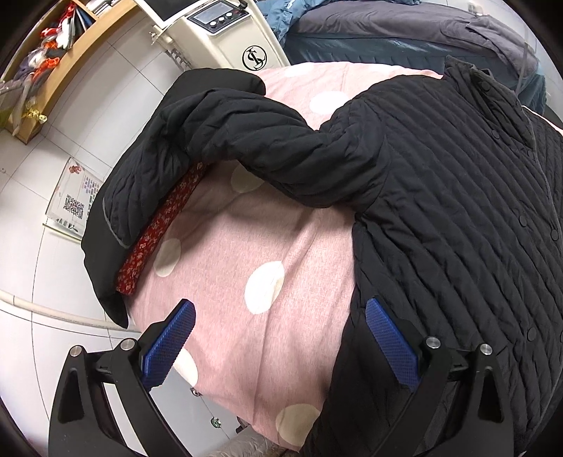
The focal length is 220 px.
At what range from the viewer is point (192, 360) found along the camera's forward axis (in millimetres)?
251

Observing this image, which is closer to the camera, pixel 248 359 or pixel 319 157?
pixel 319 157

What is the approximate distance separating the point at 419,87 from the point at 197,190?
1.374 feet

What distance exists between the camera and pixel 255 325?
0.782 feet

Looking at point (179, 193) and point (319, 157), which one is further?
point (179, 193)

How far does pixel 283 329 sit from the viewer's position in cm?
22.3

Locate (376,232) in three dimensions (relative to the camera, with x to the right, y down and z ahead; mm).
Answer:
(96, 3, 204)

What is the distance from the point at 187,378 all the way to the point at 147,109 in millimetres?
1472

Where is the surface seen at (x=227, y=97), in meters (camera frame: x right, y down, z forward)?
(-0.052, -0.128, 0.179)

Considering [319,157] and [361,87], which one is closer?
[319,157]

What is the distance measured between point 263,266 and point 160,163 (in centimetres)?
17.7

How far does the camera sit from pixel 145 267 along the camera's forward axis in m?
0.355

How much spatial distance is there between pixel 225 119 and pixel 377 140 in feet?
0.494

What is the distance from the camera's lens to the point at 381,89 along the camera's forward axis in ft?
0.815

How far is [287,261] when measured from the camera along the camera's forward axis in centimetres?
25.2

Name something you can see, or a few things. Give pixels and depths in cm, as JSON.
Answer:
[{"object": "sleeve cuff", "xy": [116, 210], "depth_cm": 23.0}]

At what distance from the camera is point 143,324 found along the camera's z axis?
31.7 cm

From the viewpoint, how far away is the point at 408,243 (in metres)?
0.181
